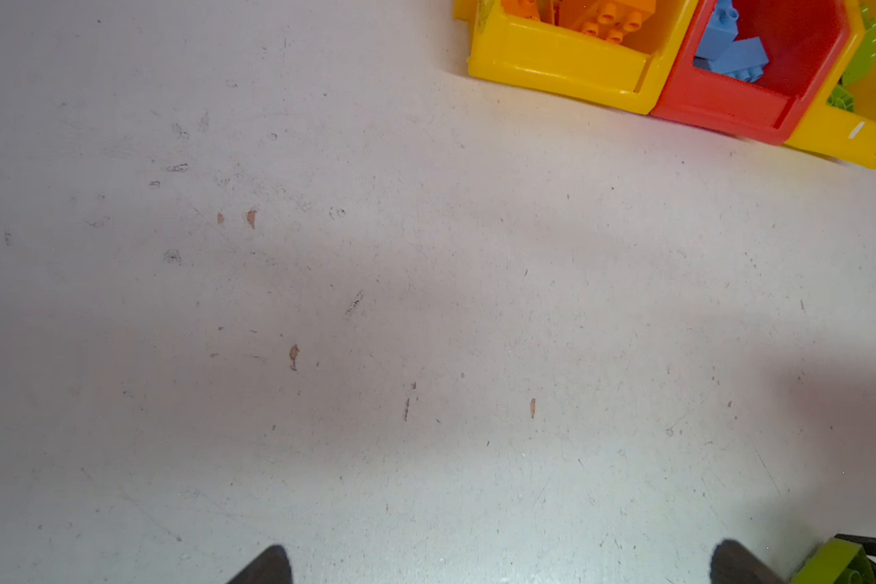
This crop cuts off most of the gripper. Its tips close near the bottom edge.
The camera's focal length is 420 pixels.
Prompt: hand lined up w/ the yellow bin at 535,54 to within 2 inches?
Response: no

